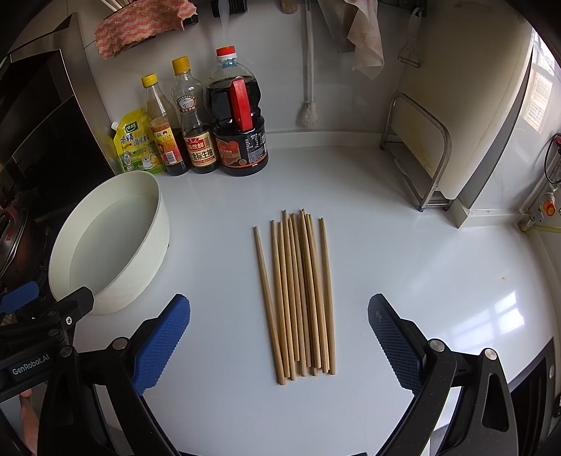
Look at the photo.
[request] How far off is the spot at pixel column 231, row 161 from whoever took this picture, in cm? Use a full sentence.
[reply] The spot at pixel column 231, row 161 has a depth from the camera of 41.5 cm.
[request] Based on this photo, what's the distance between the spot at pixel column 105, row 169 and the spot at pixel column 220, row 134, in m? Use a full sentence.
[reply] Between the spot at pixel column 105, row 169 and the spot at pixel column 220, row 134, the distance is 0.320 m.
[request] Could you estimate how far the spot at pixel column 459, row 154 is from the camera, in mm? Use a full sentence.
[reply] The camera sees the spot at pixel column 459, row 154 at a depth of 242 mm.
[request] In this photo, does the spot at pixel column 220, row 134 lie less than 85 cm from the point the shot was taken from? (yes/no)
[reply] yes
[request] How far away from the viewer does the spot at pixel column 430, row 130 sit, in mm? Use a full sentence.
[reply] Measured from the camera, the spot at pixel column 430, row 130 is 296 mm away.
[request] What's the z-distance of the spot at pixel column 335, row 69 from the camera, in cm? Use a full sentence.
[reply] Relative to the camera, the spot at pixel column 335, row 69 sits at a depth of 36.2 cm.
